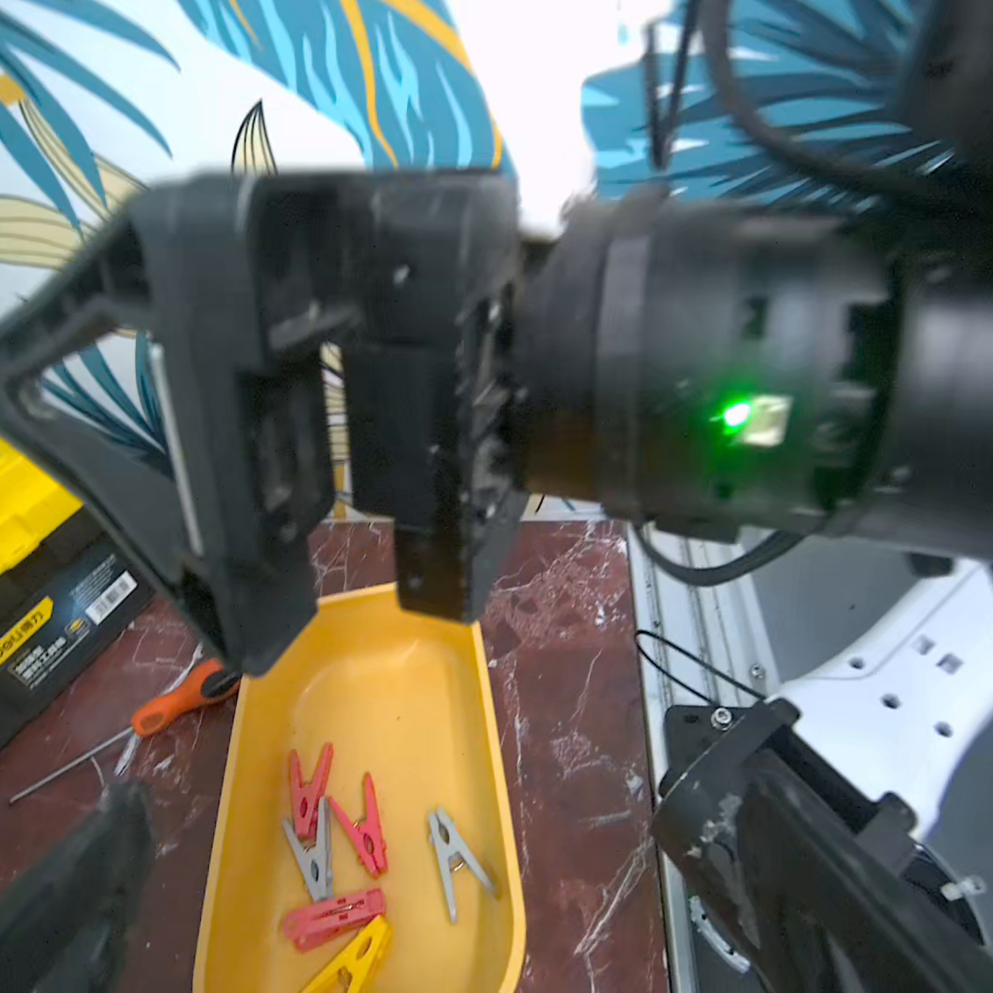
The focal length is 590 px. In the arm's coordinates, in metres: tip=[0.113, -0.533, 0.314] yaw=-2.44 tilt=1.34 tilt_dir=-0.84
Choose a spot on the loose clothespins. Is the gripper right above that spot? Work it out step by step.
Loose clothespins: pixel (362, 830)
Going straight down, the gripper lands: below the image
Gap right in the image ≈ -0.097 m
Gap up in the image ≈ 0.103 m
Image right, in the arm's axes = (cos(yaw), sin(yaw)) = (cos(-2.44), sin(-2.44)) = (-0.764, -0.645)
Image up, in the arm's axes = (-sin(yaw), cos(yaw)) = (0.645, -0.764)
Move = gap right × image right + gap up × image up = -0.097 × (-0.764, -0.645) + 0.103 × (0.645, -0.764) = (0.141, -0.016) m
Target = tip + move = (0.113, -0.533) + (0.141, -0.016) = (0.254, -0.549) m
Distance to move = √(0.141² + (-0.016)²) = 0.142 m
Lined up (within 0.02 m)? 0.142 ≥ 0.02, so no
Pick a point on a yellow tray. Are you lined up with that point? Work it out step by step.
Yellow tray: pixel (427, 688)
Going straight down, the gripper lands: below the image
Gap right in the image ≈ -0.058 m
Gap up in the image ≈ 0.195 m
Image right, in the arm's axes = (cos(yaw), sin(yaw)) = (cos(-2.44), sin(-2.44)) = (-0.764, -0.645)
Image up, in the arm's axes = (-sin(yaw), cos(yaw)) = (0.645, -0.764)
Move = gap right × image right + gap up × image up = -0.058 × (-0.764, -0.645) + 0.195 × (0.645, -0.764) = (0.170, -0.112) m
Target = tip + move = (0.113, -0.533) + (0.170, -0.112) = (0.283, -0.645) m
Distance to move = √(0.170² + (-0.112)²) = 0.204 m
Lined up (within 0.02 m)? 0.204 ≥ 0.02, so no
